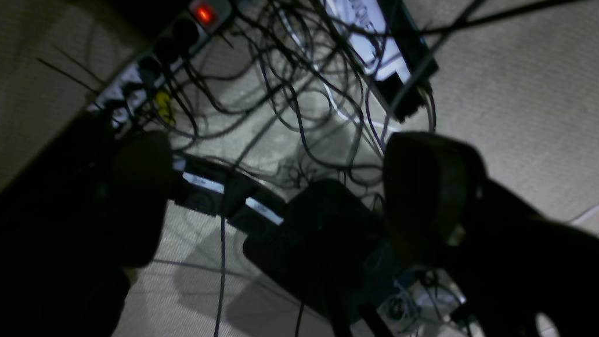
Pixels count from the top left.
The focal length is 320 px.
[request] Give the 3D distance separating point (76, 10) and the spot seen at (164, 47).
[reply] 145 mm
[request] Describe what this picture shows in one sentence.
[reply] A dim view of tangled cables, a power strip with a glowing red switch and several black objects on a light grey surface, with dark blurry gripper parts at the left and right.
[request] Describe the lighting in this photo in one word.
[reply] Dim
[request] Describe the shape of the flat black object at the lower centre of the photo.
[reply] Roughly square with rounded corners
[request] From the camera, how far is the spot seen at (164, 47)?
[reply] 511 mm
